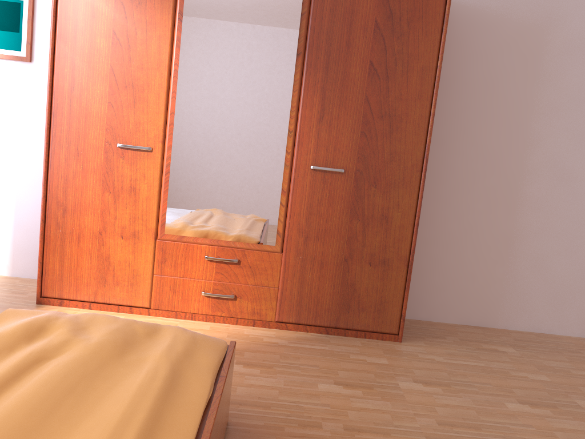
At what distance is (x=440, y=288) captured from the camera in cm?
325

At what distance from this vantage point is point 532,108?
10.2 ft

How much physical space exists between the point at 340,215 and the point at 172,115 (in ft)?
3.38

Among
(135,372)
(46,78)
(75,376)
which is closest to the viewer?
(75,376)

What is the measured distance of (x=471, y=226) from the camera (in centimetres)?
320

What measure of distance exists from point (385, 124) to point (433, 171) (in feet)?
2.17

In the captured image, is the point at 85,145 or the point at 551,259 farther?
the point at 551,259

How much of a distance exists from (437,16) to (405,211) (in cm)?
101

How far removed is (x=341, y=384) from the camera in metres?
2.19

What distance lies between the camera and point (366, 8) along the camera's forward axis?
8.50 feet

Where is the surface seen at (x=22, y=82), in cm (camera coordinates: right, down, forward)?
(-163, -83, 306)

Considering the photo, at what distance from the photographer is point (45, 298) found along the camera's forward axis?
2757mm

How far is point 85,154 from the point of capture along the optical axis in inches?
105

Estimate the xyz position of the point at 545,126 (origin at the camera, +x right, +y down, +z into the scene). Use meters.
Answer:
(1.57, -0.58, 3.13)

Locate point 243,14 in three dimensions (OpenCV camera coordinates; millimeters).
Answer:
(-252, -1047, 2582)

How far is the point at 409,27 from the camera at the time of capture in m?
2.60

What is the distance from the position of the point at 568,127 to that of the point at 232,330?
2.38 m

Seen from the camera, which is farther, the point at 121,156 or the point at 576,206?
the point at 576,206

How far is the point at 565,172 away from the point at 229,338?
7.53 ft

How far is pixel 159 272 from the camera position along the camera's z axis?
2.76m

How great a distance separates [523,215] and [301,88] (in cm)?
165

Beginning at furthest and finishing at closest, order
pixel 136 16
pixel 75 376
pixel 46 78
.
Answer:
pixel 46 78 > pixel 136 16 > pixel 75 376
